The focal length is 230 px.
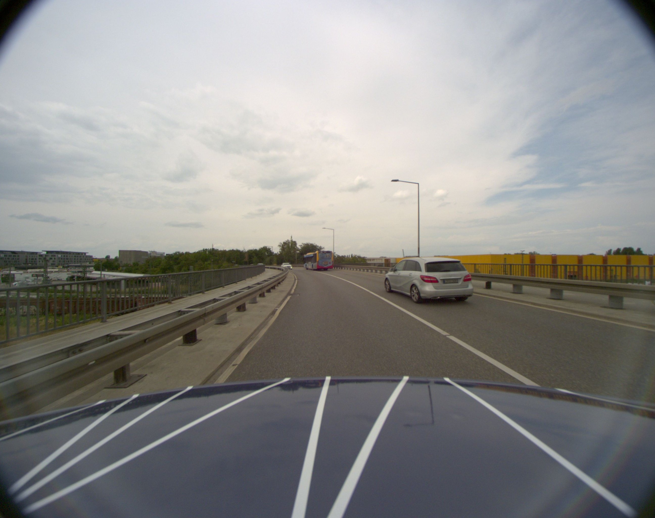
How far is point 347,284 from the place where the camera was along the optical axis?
15.2 m

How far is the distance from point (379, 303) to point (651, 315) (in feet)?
21.5

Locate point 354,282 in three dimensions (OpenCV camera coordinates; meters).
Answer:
(1.89, 1.51, 16.84)

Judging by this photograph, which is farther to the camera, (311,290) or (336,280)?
(336,280)

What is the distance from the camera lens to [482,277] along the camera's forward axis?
6.16 meters

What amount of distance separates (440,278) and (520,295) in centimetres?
434

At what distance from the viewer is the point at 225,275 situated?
12620 millimetres

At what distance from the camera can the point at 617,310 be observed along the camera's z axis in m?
5.55

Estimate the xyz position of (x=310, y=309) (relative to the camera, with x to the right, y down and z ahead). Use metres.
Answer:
(-0.63, 1.67, 8.05)

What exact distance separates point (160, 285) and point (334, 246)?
44.2 meters

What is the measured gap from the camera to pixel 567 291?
6.41 meters

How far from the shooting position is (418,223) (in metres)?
21.4

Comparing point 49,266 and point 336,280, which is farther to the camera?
point 49,266

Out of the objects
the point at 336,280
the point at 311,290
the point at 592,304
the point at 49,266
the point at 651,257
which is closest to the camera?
the point at 651,257

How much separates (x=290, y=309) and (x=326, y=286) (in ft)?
25.0

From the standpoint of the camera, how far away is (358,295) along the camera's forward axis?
10890 mm

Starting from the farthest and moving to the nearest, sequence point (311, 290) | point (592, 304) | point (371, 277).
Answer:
point (371, 277)
point (311, 290)
point (592, 304)

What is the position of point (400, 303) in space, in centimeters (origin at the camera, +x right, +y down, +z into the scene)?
(259, 153, 833)

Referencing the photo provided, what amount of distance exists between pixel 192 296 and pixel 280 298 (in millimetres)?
3433

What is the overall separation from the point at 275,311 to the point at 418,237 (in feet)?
57.4

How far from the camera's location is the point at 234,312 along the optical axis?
17.7ft

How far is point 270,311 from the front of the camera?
763 centimetres
